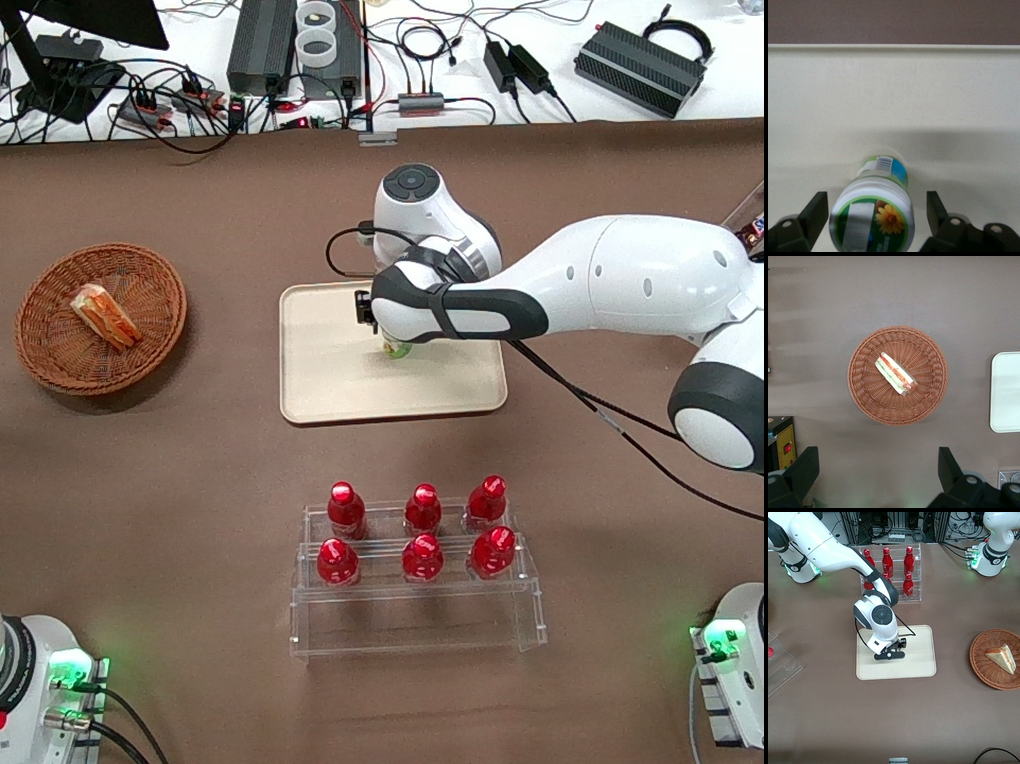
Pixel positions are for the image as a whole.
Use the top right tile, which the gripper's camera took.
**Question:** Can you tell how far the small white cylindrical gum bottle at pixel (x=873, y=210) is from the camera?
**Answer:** 122 mm

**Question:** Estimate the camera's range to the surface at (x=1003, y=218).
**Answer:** 209 mm

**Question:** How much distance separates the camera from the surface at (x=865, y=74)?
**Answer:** 197 mm

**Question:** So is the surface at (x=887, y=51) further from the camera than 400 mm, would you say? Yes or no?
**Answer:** no

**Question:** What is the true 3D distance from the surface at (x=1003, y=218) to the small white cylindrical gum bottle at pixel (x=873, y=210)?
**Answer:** 159 mm

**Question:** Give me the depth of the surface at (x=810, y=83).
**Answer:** 199 mm

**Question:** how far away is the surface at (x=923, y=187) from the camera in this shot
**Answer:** 209 mm

